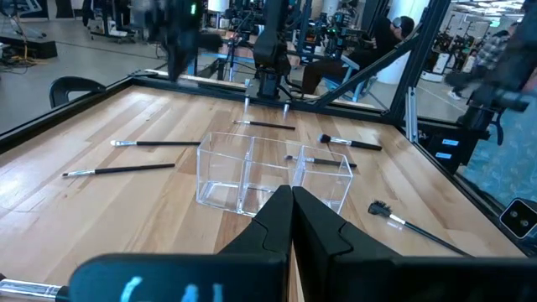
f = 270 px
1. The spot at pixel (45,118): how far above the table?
It's 0.7 in up.
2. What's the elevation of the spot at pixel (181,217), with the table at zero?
Its height is 0.0 in.
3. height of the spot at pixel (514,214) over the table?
It's 1.3 in up.
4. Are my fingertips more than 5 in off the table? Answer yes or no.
yes
